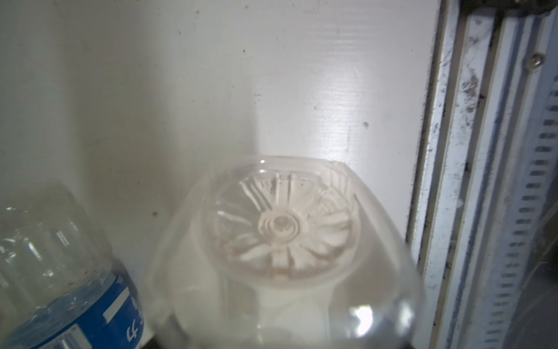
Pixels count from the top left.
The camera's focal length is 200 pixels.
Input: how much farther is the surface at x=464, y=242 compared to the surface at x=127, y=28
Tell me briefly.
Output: Approximately 2 in.
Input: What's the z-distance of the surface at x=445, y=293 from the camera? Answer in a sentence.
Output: The surface at x=445, y=293 sits about 8 in away.
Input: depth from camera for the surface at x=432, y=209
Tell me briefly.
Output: Maybe 7 in.
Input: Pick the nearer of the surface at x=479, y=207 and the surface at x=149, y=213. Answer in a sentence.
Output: The nearer one is the surface at x=149, y=213.
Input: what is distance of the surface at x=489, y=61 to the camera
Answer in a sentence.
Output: The surface at x=489, y=61 sits about 6 in away.
